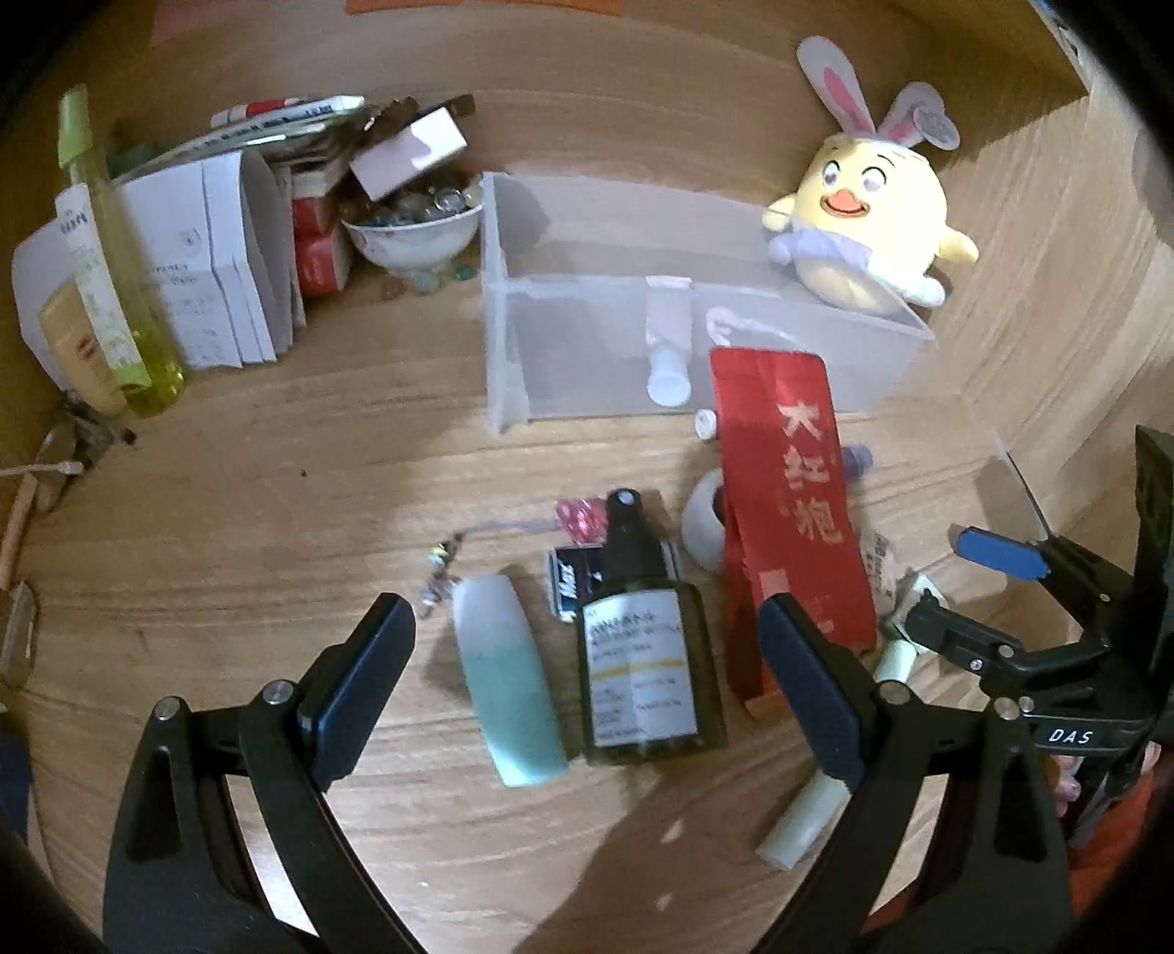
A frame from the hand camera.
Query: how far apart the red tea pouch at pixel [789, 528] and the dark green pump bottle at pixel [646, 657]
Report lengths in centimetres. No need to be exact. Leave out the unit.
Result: 7
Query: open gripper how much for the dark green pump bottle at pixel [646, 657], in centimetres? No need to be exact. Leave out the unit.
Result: 4
